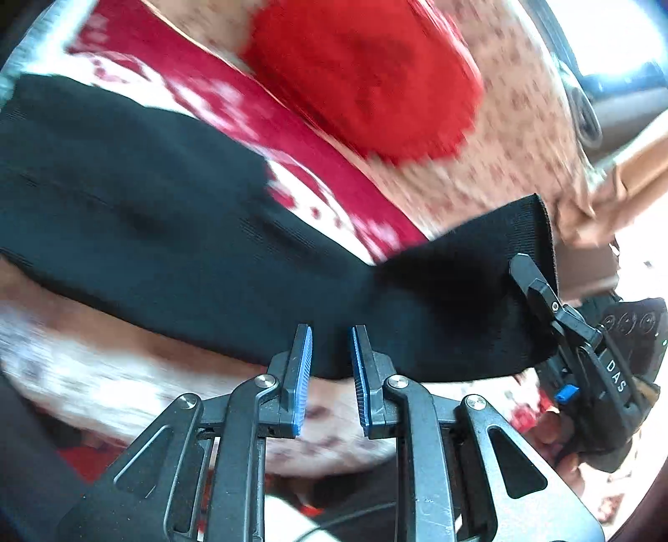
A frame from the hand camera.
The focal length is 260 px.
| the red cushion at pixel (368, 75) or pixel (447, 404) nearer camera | Pixel (447, 404). |
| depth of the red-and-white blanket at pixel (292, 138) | 263 millimetres. |
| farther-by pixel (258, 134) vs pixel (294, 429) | 167 millimetres. |
